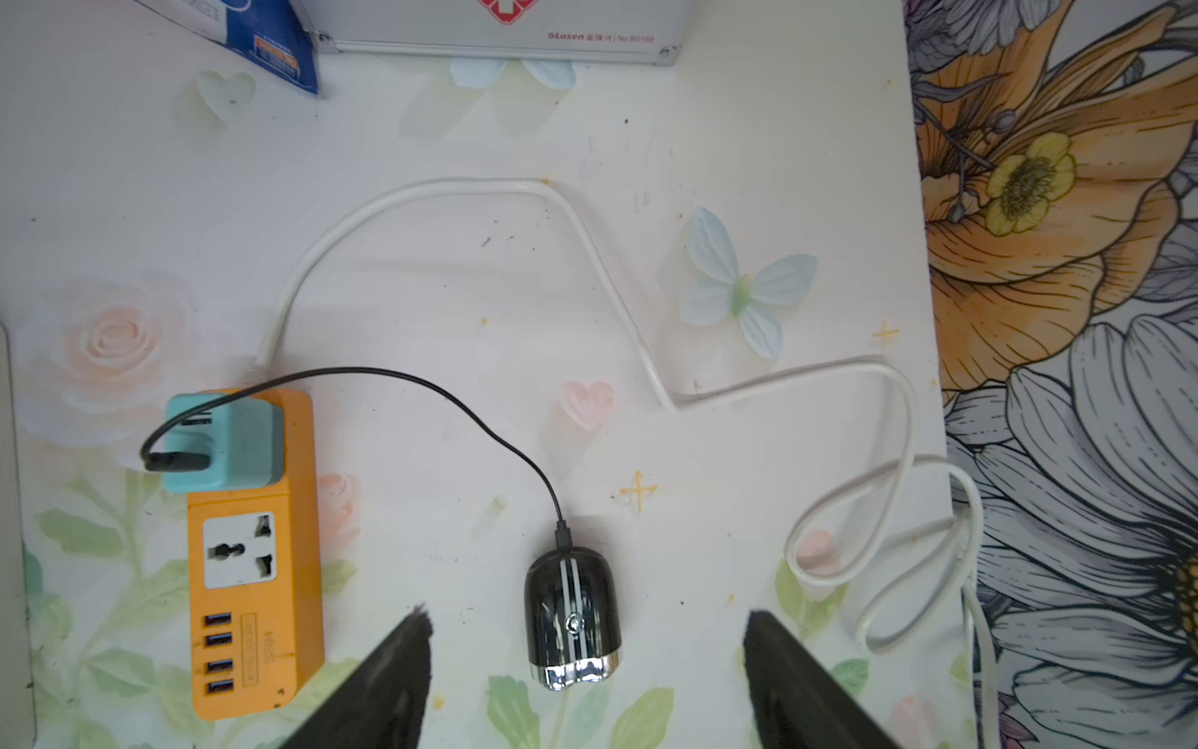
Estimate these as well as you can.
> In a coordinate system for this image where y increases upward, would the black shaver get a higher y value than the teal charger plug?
No
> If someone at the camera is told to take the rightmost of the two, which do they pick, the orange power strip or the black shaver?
The black shaver
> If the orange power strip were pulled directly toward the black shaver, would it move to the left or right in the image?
Right
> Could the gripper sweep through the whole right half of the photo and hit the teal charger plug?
No
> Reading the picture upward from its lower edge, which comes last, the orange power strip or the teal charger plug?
The teal charger plug
